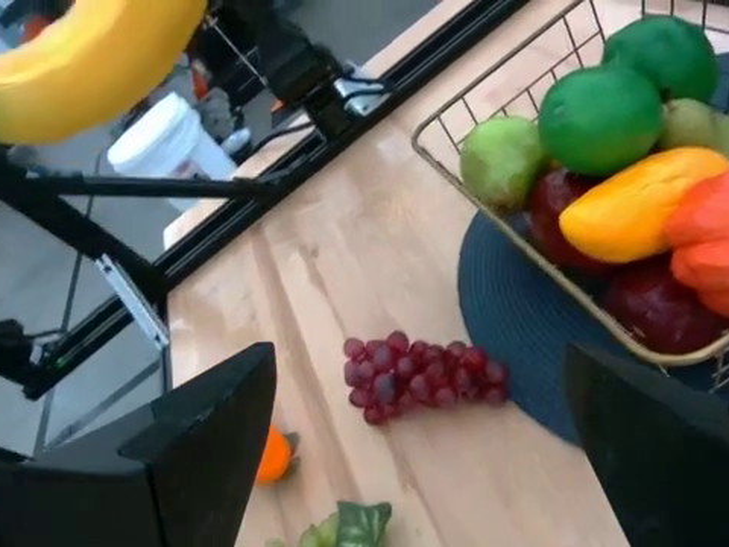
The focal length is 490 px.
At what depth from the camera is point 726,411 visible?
0.070 m

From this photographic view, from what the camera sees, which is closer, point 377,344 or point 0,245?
point 377,344

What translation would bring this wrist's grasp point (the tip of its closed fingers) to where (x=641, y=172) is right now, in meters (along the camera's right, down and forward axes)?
(0.151, -0.079, 0.177)

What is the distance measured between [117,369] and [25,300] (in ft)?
5.159

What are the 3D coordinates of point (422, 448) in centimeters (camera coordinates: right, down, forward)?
(4.5, 13.6, 38.0)

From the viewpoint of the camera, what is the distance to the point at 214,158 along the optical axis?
2.442 meters

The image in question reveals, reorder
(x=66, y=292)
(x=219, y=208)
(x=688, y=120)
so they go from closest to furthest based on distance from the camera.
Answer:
(x=688, y=120), (x=219, y=208), (x=66, y=292)

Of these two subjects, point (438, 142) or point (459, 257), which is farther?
point (438, 142)

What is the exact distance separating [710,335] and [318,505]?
30.7cm

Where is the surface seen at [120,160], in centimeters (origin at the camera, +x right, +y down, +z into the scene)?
(-109.8, -51.0, 221.1)

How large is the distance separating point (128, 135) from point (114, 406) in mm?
1224

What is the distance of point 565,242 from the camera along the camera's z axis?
0.349 meters

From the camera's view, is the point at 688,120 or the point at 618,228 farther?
the point at 688,120

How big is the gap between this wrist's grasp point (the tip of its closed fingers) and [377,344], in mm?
296

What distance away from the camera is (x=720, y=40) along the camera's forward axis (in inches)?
17.78

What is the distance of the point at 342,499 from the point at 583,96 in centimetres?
33.8

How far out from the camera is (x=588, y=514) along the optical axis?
11.65 inches

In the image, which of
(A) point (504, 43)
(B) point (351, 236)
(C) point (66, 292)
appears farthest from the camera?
(C) point (66, 292)

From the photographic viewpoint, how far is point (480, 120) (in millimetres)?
578

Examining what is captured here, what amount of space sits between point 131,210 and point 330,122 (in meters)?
3.193

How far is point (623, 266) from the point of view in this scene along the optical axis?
1.026 ft

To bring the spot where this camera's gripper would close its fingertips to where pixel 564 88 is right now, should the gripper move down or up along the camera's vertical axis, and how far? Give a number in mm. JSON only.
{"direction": "up", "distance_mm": 133}

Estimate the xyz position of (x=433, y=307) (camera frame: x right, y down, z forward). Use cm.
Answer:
(6.4, 3.2, 45.5)

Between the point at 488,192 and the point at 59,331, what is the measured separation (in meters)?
0.734

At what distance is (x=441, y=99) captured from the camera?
647 millimetres

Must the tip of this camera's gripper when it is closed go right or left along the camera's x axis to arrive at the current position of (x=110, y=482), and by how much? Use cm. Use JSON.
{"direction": "left", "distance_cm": 3.8}

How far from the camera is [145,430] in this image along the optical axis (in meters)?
0.066
